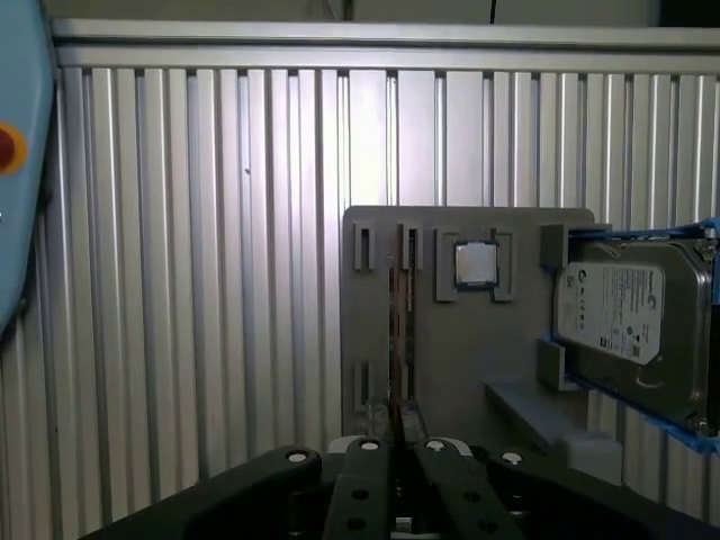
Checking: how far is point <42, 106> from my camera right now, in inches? 12.4 inches
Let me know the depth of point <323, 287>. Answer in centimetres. 35.9 centimetres
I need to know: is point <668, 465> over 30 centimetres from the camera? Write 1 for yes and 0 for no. 1
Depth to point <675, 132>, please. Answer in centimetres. 36.8 centimetres
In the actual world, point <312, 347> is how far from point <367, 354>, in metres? 0.045 metres
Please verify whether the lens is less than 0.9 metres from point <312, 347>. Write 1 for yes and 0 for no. 1
